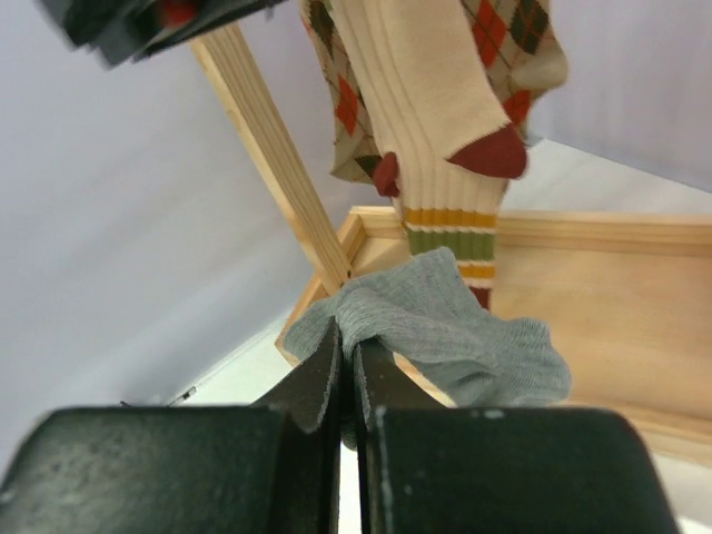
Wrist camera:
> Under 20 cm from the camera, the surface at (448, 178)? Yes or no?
no
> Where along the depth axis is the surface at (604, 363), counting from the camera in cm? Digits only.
40.9
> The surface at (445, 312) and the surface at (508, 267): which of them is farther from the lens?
surface at (508, 267)
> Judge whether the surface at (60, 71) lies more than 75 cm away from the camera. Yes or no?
no
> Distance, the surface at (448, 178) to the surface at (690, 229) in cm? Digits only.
30.0
